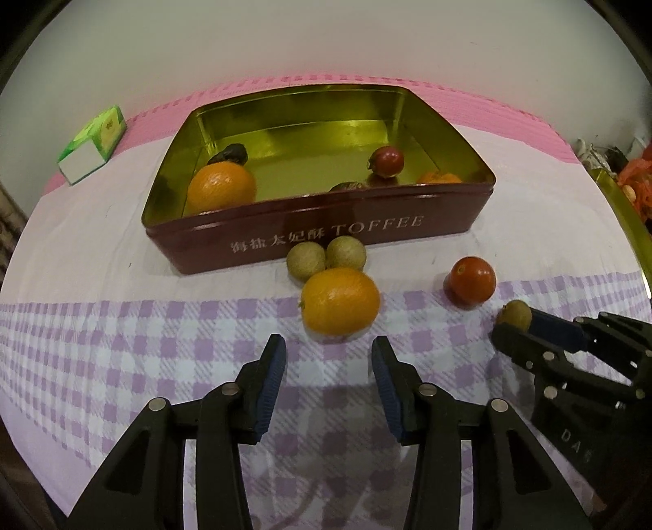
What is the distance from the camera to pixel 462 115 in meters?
0.29

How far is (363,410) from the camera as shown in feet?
0.40

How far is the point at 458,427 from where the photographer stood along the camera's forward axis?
0.06 m

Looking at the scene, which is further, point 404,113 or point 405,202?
point 404,113

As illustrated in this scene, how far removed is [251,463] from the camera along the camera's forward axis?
104 mm

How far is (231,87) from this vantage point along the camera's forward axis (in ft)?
1.05

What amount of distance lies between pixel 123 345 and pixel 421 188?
221 mm

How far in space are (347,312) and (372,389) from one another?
0.153 feet

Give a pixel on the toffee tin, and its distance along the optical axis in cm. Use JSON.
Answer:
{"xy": [322, 241], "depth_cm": 15.5}

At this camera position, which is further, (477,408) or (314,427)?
(314,427)

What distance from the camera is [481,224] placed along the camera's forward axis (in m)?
0.18

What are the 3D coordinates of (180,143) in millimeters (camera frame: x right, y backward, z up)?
(-130, -169, 116)

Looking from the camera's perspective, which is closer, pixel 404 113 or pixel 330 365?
pixel 330 365

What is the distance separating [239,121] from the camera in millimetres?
222

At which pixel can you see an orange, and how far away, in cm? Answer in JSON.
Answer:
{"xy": [340, 301], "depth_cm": 11.9}

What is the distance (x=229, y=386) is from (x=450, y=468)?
0.07 m

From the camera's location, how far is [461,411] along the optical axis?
0.07 meters

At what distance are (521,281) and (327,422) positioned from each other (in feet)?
0.57

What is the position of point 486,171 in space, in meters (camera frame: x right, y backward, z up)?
(0.113, -0.145, 0.076)
